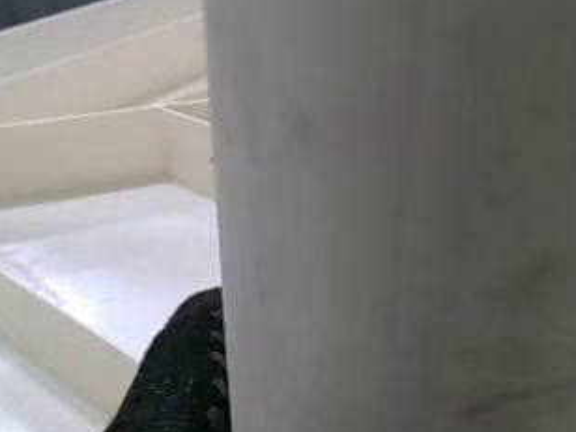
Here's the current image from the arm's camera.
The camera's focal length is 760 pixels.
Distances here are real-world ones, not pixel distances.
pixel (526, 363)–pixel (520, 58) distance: 0.8 inches
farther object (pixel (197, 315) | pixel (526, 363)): pixel (197, 315)
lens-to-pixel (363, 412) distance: 2.0 inches
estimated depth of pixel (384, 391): 2.0 inches
